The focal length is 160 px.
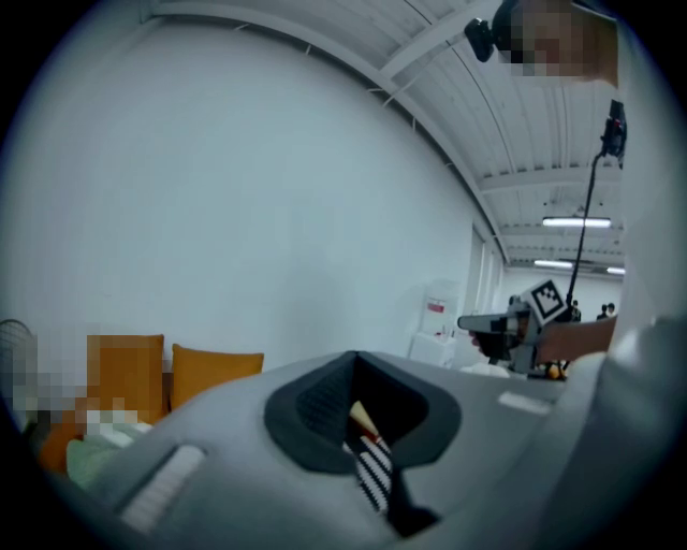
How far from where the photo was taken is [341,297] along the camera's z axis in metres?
1.047

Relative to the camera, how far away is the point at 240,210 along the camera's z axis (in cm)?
69.1

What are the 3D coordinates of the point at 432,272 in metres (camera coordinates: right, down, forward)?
(0.925, -0.026, 1.632)

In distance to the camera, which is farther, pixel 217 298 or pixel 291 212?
pixel 291 212

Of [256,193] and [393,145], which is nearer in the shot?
[256,193]

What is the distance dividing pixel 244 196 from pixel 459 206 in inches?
103.54

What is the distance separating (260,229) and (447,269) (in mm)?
2014

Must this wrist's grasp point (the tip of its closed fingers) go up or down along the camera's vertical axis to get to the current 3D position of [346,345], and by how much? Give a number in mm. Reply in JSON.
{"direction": "down", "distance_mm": 448}

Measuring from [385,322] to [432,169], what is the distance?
1.783 m

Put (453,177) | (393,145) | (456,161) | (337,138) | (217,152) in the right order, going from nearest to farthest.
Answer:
(217,152) → (337,138) → (393,145) → (456,161) → (453,177)

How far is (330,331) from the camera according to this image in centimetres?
101.7

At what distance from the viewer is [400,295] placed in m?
1.366

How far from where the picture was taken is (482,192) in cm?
198.4

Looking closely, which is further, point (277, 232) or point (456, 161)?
point (456, 161)

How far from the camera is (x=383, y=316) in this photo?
1269mm

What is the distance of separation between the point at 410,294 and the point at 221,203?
1.547 meters

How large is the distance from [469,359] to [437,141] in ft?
9.472

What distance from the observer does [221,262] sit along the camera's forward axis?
66.4 centimetres

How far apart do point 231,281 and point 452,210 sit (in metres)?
2.475

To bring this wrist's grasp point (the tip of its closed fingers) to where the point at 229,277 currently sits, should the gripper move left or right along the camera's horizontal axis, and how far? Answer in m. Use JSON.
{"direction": "left", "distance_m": 0.580}

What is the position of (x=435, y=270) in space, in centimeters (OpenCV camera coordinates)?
(98.3, -5.0, 166.2)

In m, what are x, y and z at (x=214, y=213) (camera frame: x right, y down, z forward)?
(-0.634, -0.295, 0.621)

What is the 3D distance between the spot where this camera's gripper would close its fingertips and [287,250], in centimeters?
82.3

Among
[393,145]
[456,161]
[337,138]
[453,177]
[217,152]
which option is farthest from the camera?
[453,177]

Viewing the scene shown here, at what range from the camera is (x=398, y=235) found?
130.0 centimetres

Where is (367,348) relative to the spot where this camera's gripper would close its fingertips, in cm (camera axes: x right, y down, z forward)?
(15.8, 53.0, 109.4)

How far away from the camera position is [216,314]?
25.86 inches
